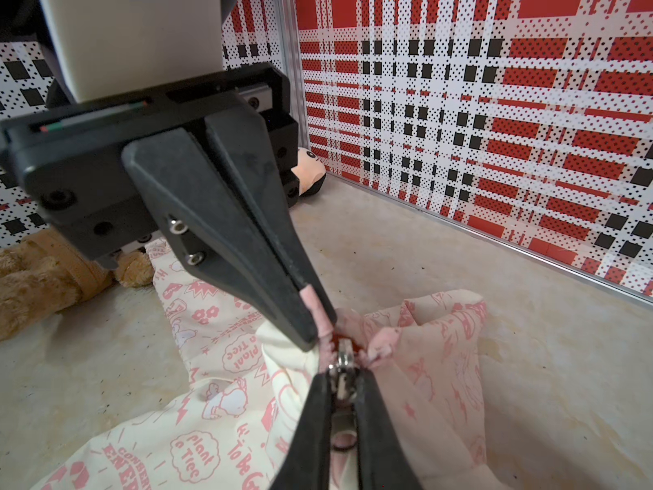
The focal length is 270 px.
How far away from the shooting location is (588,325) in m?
0.347

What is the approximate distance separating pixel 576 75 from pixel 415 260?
0.320m

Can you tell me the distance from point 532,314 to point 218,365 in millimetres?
416

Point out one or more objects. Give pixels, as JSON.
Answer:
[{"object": "brown teddy bear", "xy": [9, 288]}]

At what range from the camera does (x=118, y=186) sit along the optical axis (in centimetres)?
9.9

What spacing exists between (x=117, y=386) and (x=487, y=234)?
61.2 centimetres

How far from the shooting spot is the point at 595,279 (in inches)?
16.47

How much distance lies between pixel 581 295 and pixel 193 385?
536mm

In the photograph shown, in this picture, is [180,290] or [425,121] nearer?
[180,290]

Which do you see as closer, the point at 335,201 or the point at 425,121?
the point at 425,121

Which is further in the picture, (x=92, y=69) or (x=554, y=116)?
(x=554, y=116)

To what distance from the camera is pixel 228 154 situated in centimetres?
10.2

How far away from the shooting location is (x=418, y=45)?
0.466m

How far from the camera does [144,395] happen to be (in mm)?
318

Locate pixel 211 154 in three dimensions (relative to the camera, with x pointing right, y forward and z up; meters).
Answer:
(-0.043, 0.106, 0.032)

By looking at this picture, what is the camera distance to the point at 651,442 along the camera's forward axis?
0.243 meters

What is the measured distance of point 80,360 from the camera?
14.04 inches

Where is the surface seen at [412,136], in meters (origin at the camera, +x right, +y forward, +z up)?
(0.176, 0.552, 0.206)
